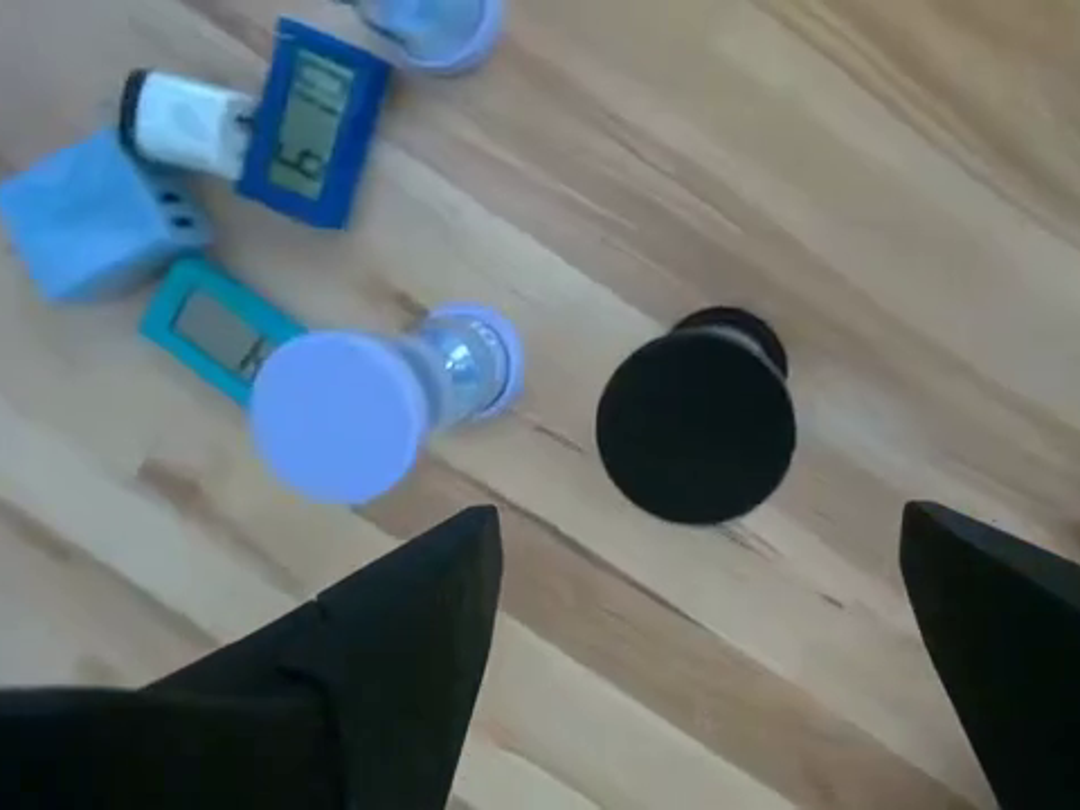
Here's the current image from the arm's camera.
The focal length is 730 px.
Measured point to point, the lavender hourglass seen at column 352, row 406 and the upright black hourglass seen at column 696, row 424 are 3 inches apart.
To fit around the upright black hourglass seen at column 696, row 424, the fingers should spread 2 inches.
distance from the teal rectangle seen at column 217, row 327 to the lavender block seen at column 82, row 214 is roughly 2 inches
